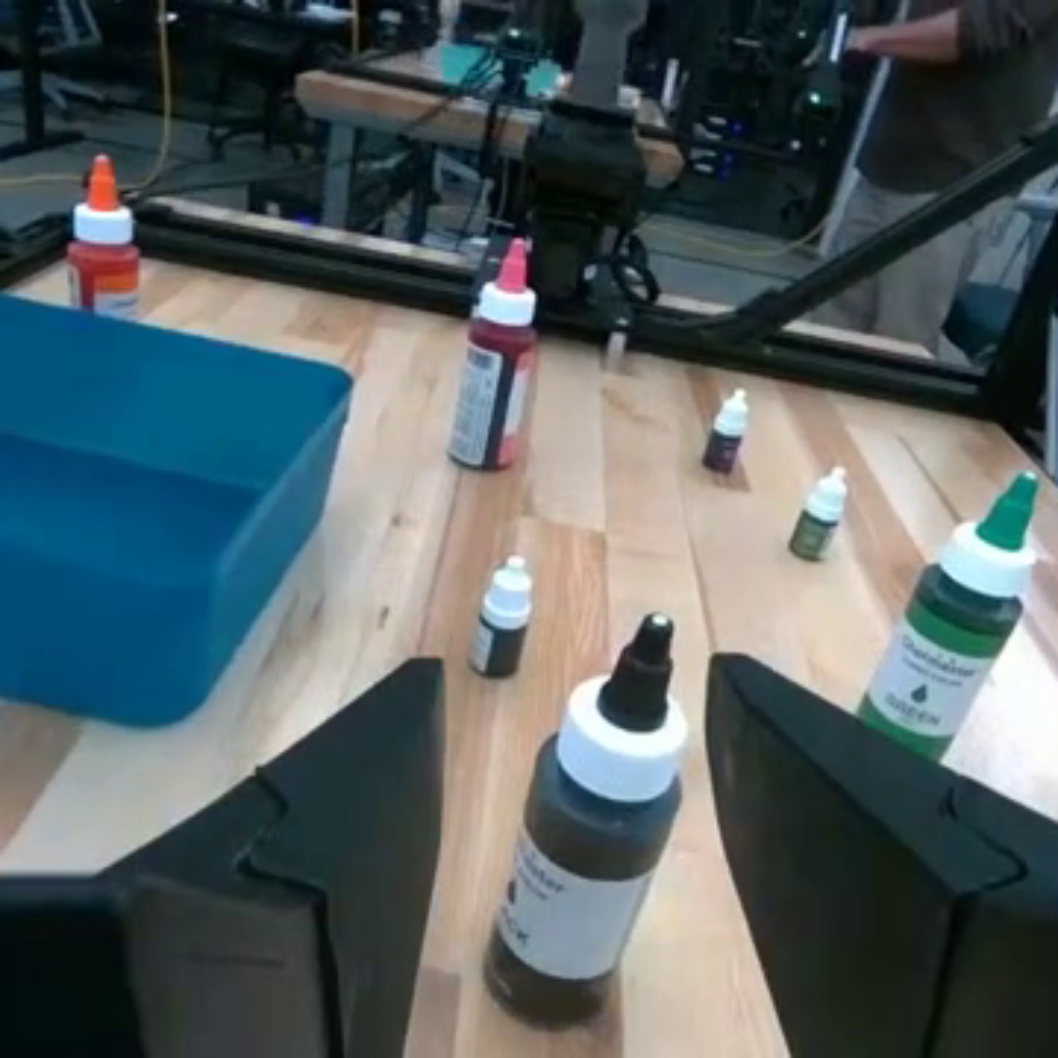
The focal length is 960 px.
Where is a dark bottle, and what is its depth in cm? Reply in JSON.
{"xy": [598, 839], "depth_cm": 21.3}
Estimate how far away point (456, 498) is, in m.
0.49
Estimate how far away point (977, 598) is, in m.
0.32
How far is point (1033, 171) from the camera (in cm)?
65.6
